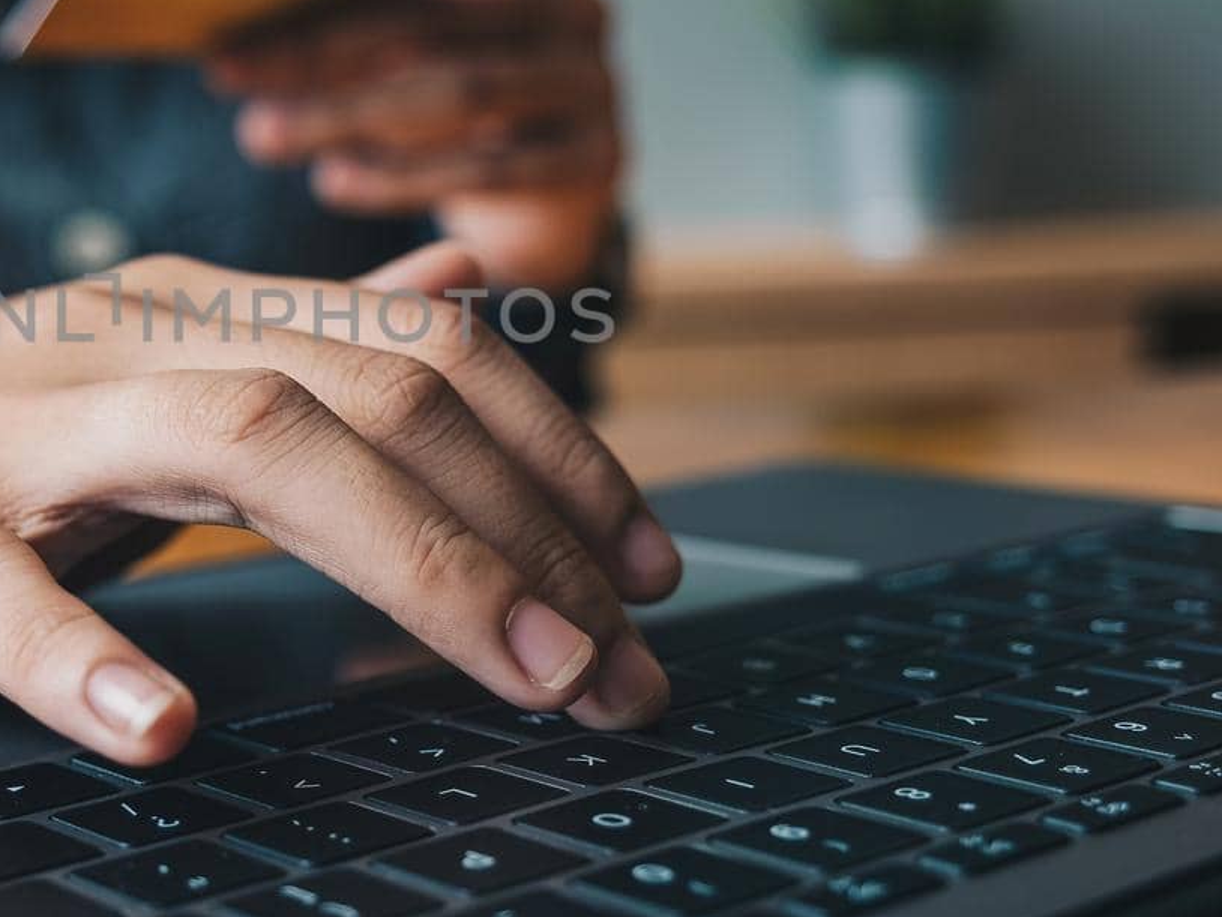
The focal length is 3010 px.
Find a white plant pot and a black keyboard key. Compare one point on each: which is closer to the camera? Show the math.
White plant pot: pixel (890, 156), depth ≈ 124.9 cm
Black keyboard key: pixel (619, 821), depth ≈ 34.4 cm
Comparison: 34.4 < 124.9
Answer: black keyboard key
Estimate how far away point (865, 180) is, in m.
1.262
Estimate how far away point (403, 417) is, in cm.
38.3
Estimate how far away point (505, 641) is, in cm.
36.9
